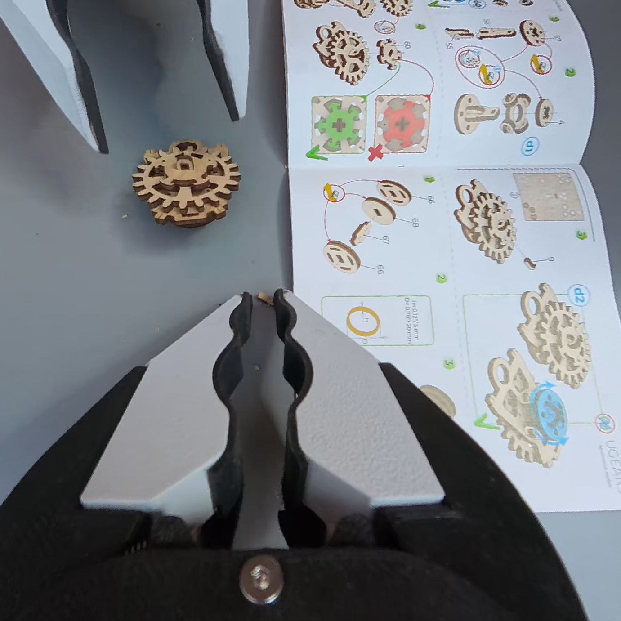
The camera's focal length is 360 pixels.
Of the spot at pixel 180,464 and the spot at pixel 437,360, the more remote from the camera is the spot at pixel 437,360.
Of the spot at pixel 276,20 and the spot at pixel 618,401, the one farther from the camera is the spot at pixel 276,20.
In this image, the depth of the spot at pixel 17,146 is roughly 0.16 meters.
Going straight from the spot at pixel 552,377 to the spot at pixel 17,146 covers 0.27 meters.
